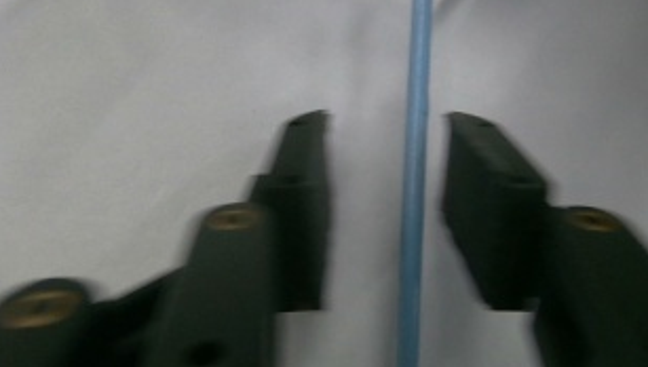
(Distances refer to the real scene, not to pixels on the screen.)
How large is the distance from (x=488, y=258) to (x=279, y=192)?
3.7cm

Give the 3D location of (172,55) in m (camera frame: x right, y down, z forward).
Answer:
(-0.038, -0.032, 0.119)

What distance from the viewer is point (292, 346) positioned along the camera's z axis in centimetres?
10.2

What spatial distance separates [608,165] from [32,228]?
144 millimetres

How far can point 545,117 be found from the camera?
12.3 cm

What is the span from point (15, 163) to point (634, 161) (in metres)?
0.157

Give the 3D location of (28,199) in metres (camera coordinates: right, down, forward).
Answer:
(-0.066, 0.004, 0.107)

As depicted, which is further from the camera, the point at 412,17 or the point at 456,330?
the point at 412,17

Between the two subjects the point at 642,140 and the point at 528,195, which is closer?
the point at 528,195

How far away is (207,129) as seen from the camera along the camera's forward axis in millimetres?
115

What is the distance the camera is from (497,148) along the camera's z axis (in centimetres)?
8.2

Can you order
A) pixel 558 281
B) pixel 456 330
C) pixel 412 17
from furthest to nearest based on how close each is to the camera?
pixel 412 17
pixel 456 330
pixel 558 281

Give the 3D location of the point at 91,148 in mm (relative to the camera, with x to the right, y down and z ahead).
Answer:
(-54, -8, 111)

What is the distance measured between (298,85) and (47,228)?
67 mm

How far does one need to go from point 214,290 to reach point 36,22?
97 mm

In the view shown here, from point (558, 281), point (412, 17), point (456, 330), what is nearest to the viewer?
point (558, 281)

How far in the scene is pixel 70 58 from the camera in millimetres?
117

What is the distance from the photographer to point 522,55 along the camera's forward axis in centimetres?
12.8

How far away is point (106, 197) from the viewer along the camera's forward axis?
0.108 meters

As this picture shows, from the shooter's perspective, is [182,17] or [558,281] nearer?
[558,281]

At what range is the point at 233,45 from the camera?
0.122 m

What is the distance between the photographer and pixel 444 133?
0.392ft
